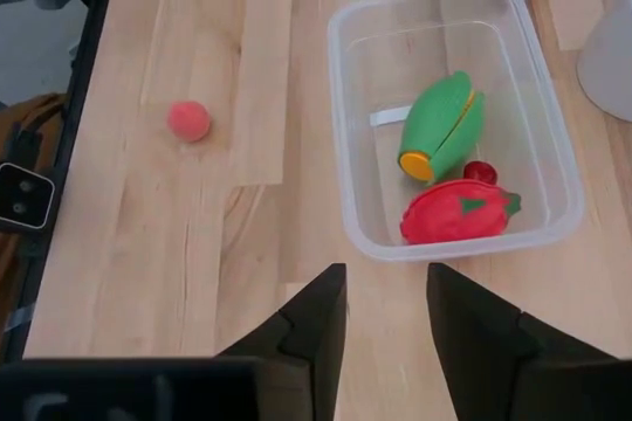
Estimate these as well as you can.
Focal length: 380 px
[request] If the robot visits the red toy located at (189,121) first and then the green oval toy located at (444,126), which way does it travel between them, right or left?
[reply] right
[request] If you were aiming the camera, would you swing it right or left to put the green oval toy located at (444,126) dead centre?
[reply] right
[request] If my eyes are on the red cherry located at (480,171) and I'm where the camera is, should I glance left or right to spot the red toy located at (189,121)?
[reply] left
